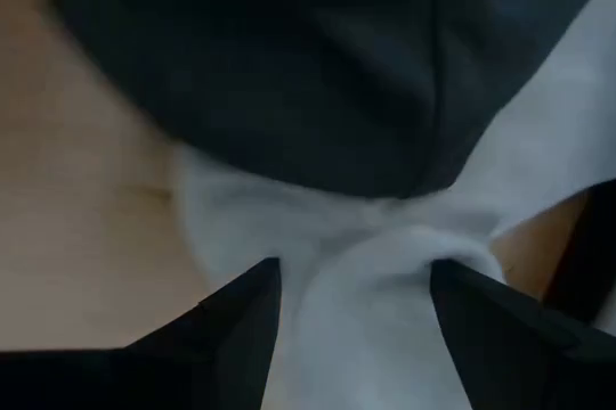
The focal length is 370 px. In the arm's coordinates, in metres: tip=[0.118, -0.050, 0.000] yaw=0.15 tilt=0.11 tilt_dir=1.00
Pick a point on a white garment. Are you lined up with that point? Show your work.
White garment: at (377, 284)
Where the gripper would land: (357, 265)
Gap right in the picture ≈ 0.007 m
Gap up in the picture ≈ -0.007 m
Picture right, in the arm's axes = (cos(yaw), sin(yaw)) = (cos(0.15), sin(0.15)) = (0.989, 0.149)
Picture up, in the arm's axes = (-sin(yaw), cos(yaw)) = (-0.149, 0.989)
Move = gap right × picture right + gap up × picture up = 0.007 × (0.989, 0.149) + (-0.007) × (-0.149, 0.989) = (0.008, -0.006) m
Target = tip + move = (0.118, -0.050) + (0.008, -0.006) = (0.126, -0.056) m
Length of the move = √(0.008² + (-0.006)²) = 0.010 m
Lined up (within 0.02 m)? 0.010 < 0.02, so yes
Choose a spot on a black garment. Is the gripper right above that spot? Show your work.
Black garment: at (319, 79)
Where the gripper would land: (357, 265)
Gap right in the picture ≈ -0.011 m
Gap up in the picture ≈ 0.052 m
Picture right, in the arm's axes = (cos(yaw), sin(yaw)) = (cos(0.15), sin(0.15)) = (0.989, 0.149)
Picture up, in the arm's axes = (-sin(yaw), cos(yaw)) = (-0.149, 0.989)
Move = gap right × picture right + gap up × picture up = -0.011 × (0.989, 0.149) + 0.052 × (-0.149, 0.989) = (-0.019, 0.050) m
Target = tip + move = (0.118, -0.050) + (-0.019, 0.050) = (0.099, 0.000) m
Length of the move = √((-0.019)² + 0.050²) = 0.053 m
Lined up (within 0.02 m)? 0.053 ≥ 0.02, so no
